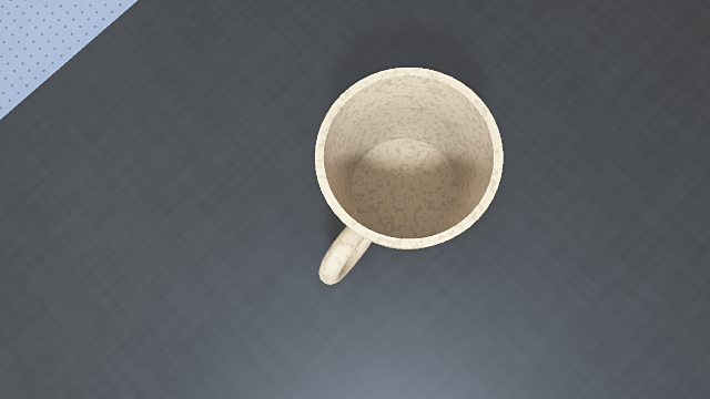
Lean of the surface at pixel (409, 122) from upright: 6°
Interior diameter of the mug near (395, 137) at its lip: 8 centimeters
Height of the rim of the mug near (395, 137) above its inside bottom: 7 centimeters
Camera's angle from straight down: 12°
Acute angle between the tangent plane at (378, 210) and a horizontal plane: 0°
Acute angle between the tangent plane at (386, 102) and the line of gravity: 5°
